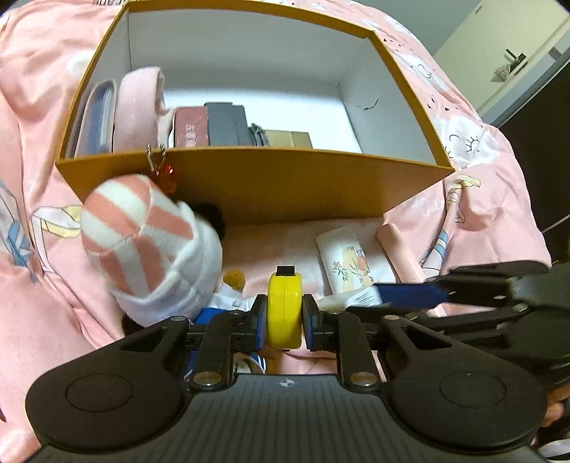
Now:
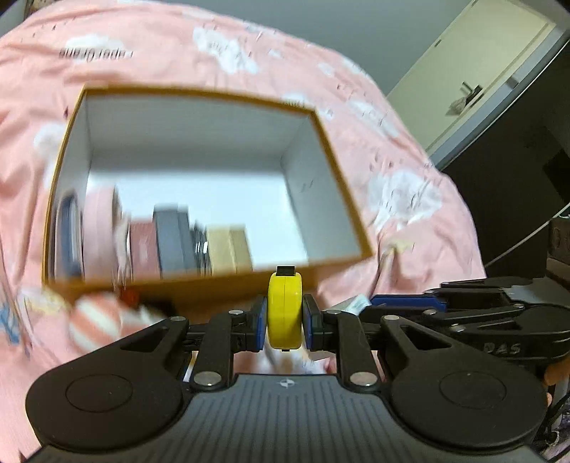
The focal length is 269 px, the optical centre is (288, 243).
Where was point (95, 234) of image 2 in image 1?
[132, 105]
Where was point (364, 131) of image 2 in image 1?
[415, 80]
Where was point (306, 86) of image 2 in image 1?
hidden
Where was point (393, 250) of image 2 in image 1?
[460, 186]
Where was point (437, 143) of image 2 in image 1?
[485, 107]
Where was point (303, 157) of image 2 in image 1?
[364, 78]
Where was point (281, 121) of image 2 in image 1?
[339, 42]
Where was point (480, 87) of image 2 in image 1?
[524, 56]
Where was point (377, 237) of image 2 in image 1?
hidden
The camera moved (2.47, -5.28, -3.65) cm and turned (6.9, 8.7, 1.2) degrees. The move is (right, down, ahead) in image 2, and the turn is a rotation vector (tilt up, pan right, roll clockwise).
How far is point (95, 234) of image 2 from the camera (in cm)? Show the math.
In image 1: (132, 105)
Lens distortion: too large to triangulate
Depth by eye ≈ 14.2 cm
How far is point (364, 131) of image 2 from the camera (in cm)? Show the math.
In image 1: (415, 80)
Lens distortion: too large to triangulate
Depth by eye ≈ 68.4 cm
